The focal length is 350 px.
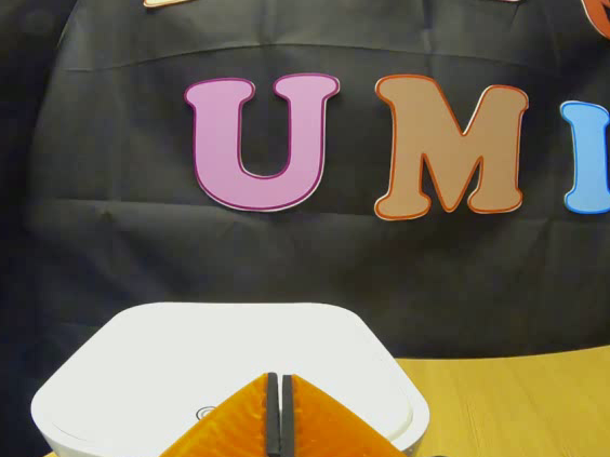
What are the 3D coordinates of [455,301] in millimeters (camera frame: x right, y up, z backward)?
(305, -169, -630)

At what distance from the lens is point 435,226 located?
1.979 ft

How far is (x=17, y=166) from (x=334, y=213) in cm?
69.6

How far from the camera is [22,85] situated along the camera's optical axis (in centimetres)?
48.8

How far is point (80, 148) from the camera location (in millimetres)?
611

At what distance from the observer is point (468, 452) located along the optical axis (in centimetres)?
33.3

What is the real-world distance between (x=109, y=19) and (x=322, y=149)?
63.9cm

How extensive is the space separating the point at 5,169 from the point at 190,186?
43.0cm

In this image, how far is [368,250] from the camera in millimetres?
619

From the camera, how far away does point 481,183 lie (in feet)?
1.903

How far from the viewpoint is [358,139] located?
58.0 centimetres

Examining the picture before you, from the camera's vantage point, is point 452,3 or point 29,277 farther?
point 29,277

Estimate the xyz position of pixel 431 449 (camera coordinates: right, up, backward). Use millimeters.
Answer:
(178, -347, -354)

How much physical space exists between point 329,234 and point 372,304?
0.588 feet

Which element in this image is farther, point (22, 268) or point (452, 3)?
point (22, 268)

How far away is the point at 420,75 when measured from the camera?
552mm
